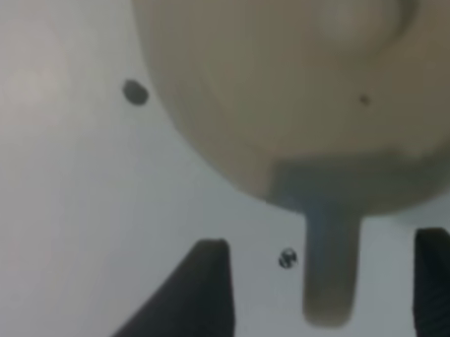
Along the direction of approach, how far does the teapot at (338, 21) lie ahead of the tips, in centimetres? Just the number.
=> 6.9
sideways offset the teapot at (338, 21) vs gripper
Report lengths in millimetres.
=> right 11
